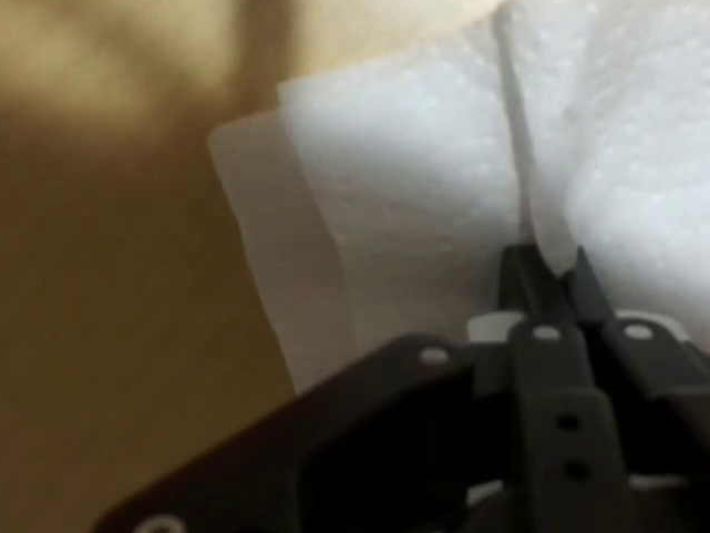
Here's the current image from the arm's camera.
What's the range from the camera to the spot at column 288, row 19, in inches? 6.8 inches
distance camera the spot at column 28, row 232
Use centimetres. 18.6 centimetres
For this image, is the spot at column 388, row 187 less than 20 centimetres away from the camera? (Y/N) Y
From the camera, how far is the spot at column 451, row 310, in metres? 0.172 metres
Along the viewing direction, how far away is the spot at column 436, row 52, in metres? 0.162 metres
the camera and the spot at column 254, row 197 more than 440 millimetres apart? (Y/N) N
